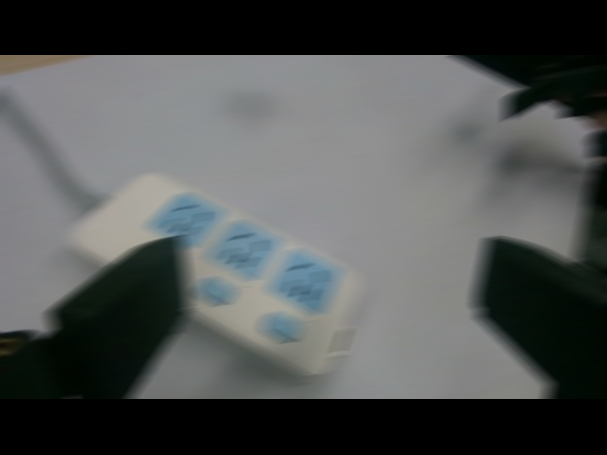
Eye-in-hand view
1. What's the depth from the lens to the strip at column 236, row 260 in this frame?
Approximately 18.8 centimeters.
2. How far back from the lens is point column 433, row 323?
That's 22.2 centimeters.
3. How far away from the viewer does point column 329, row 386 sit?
The camera is 18.5 centimeters from point column 329, row 386.
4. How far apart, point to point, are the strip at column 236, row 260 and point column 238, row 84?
I'd say 23.9 centimeters.
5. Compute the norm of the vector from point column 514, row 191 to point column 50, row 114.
It's about 45.3 centimeters.
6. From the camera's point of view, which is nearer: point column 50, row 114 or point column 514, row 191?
Point column 50, row 114 is closest.
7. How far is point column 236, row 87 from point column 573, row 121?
~48.5 centimeters
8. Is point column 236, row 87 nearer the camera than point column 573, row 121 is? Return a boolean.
True
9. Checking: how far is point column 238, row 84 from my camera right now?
Somewhere near 34.3 centimeters.
